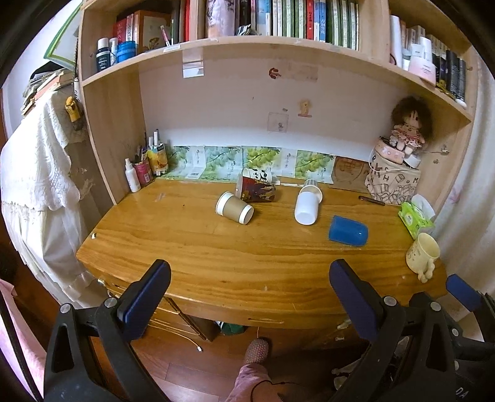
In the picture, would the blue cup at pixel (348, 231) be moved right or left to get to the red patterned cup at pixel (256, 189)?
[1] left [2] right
1
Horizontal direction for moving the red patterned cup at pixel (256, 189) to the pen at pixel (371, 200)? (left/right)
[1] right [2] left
1
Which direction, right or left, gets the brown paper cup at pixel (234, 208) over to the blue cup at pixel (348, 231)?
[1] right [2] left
1
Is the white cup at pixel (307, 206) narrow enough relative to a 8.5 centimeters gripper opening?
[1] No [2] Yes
2
